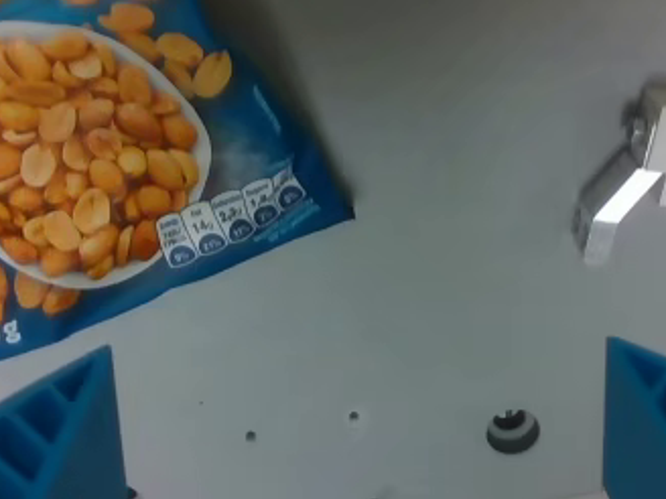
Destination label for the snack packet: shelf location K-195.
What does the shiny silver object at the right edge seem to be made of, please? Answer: Shiny metal, it seems
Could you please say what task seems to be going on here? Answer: The gripper seems to be positioned over a light grey surface with a few items on it, perhaps to pick one up, though the exact task isn't clear.
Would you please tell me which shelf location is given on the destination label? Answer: The shelf location given on the label is K-195.
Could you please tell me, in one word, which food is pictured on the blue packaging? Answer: Peanuts
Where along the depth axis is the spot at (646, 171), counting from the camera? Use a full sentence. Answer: The range from the camera to the spot at (646, 171) is 14.3 inches.
